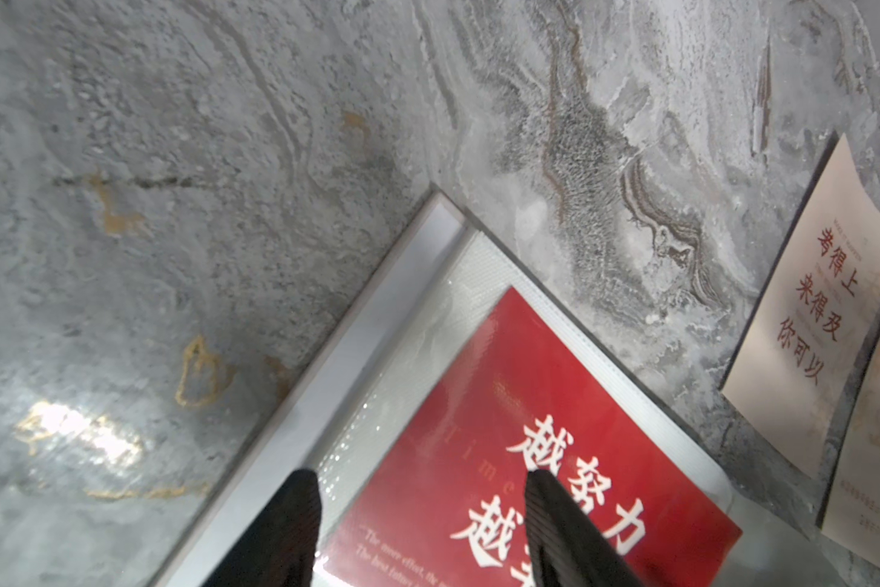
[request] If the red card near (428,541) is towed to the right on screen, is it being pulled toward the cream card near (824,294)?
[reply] Yes
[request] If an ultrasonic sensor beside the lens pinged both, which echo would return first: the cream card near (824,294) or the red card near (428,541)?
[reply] The red card
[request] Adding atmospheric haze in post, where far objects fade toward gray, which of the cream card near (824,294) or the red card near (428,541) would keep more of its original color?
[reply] The red card
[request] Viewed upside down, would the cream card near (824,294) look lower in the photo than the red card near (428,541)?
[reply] Yes
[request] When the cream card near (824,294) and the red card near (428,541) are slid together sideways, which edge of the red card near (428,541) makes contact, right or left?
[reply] Right
